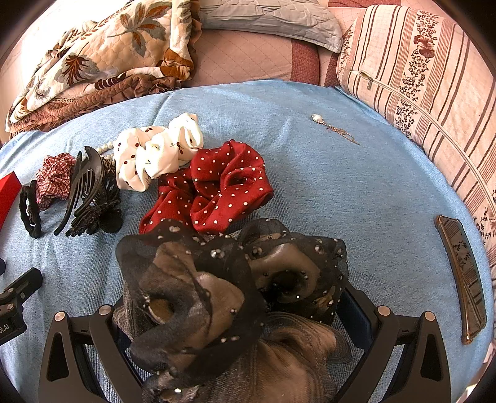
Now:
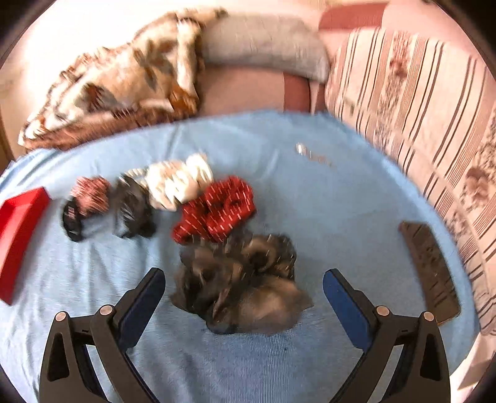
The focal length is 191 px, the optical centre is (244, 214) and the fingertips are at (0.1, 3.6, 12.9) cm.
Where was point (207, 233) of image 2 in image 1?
[190, 226]
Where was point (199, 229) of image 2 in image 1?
[176, 218]
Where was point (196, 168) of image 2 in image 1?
[179, 129]
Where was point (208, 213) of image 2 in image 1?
[194, 195]
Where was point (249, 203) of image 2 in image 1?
[261, 179]
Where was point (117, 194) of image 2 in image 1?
[77, 172]
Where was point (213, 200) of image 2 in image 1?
[202, 175]
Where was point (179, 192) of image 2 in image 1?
[152, 163]
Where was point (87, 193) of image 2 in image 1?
[48, 174]
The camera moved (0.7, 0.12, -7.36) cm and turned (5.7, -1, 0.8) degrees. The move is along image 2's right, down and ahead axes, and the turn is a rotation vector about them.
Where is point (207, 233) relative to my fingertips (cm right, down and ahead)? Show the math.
Same point in image 1: (190, 226)
Lens distortion: small
Without the rotation = (190, 226) rotated by (-5.7, 1, -0.8) degrees = (193, 246)
Shift in x = 193 - 207 = -14 px
Pixels from centre = 193 - 244 = -51 px
Depth = (focal length · move right - pixels from centre · move ahead) / shift = (191 · 0.7 - (-51) · (-7.36)) / (-14) = (133.7 - 375.36) / (-14) = -241.66 / (-14) = 17.3 cm
Right of the camera = (x - centre x) · depth / focal length = (207 - 244) · 17.3 / 191 = -3.4 cm
Down from the camera = (y - centre y) · depth / focal length = (233 - 214) · 17.3 / 191 = 1.7 cm
Offset = (right, down, depth) - fingertips = (-3.4, 1.7, 17.3) - (0.1, 3.6, 12.9) = (-3.5, -1.9, 4.4) cm
Would closing now pinch that exact spot? no
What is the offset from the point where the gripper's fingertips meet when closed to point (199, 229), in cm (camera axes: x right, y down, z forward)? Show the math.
Same point in image 1: (176, 218)
Lens distortion: small
Without the rotation = (176, 218) rotated by (-5.7, 1, -0.8) degrees = (179, 238)
Shift in x = 179 - 199 = -20 px
Pixels from centre = 179 - 244 = -65 px
Depth = (focal length · move right - pixels from centre · move ahead) / shift = (191 · 0.7 - (-65) · (-7.36)) / (-20) = (133.7 - 478.4) / (-20) = -344.7 / (-20) = 17.2 cm
Right of the camera ≈ -4.2 cm
Down from the camera ≈ 1.4 cm
Offset = (right, down, depth) - fingertips = (-4.2, 1.4, 17.2) - (0.1, 3.6, 12.9) = (-4.3, -2.2, 4.3) cm
Would closing now pinch that exact spot? no
